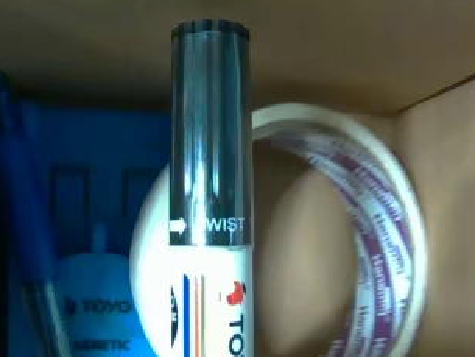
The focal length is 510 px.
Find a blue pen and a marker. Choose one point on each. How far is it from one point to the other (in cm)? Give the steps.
Blue pen: pixel (28, 226), depth ~ 13.8 cm
Marker: pixel (212, 151), depth ~ 8.4 cm
Difference in the image plane ~ 5.2 cm
Depth difference = 13.8 - 8.4 = 5.4 cm
Straight-line distance = sqrt(difference in the image plane**2 + depth difference**2) = sqrt(5.2**2 + 5.4**2) = 7.5 cm
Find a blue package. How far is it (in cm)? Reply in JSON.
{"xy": [98, 147], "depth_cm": 15.8}
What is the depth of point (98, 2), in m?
0.095
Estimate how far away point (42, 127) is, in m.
0.154
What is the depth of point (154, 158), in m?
0.160
